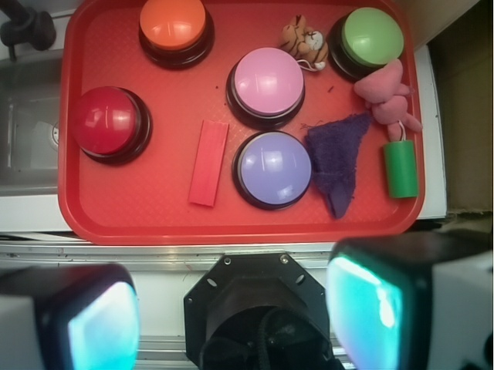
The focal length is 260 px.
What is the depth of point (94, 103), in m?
0.243
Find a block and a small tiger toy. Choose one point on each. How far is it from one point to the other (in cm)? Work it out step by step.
Block: pixel (211, 162), depth ≈ 27.2 cm
Small tiger toy: pixel (306, 40), depth ≈ 26.3 cm
Difference across the image ≈ 16.5 cm
Depth difference = 27.2 - 26.3 = 0.9 cm
Distance = √(difference across the image² + depth difference²) = √(16.5² + 0.9²) = 16.5 cm
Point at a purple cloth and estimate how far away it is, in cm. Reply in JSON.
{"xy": [336, 158], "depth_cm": 26.9}
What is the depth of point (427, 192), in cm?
29.3
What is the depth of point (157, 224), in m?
0.280
